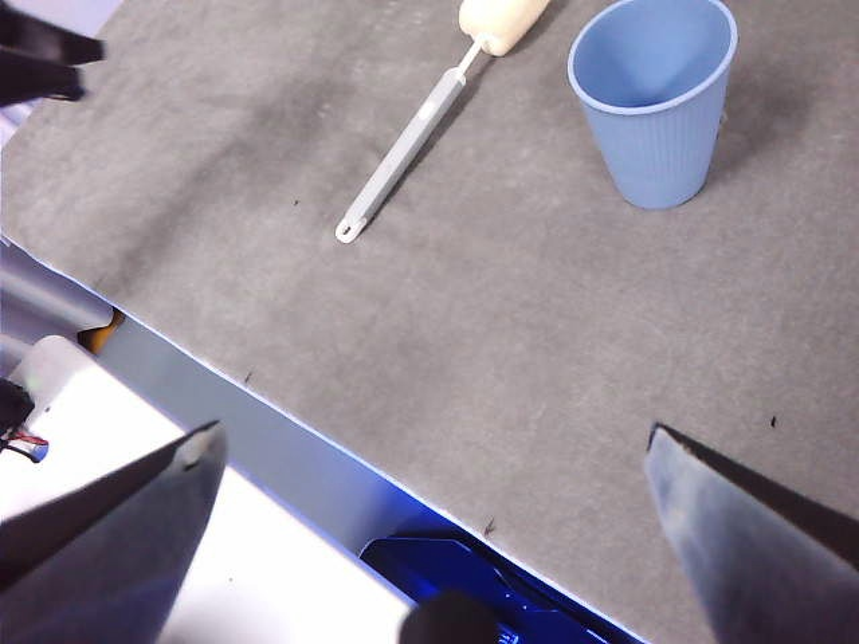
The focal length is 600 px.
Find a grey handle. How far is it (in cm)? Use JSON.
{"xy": [451, 83], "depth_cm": 48.3}
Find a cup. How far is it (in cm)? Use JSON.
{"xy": [648, 66], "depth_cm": 35.5}
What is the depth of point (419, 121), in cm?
48.0
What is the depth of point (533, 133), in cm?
45.1
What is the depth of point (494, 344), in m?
0.390
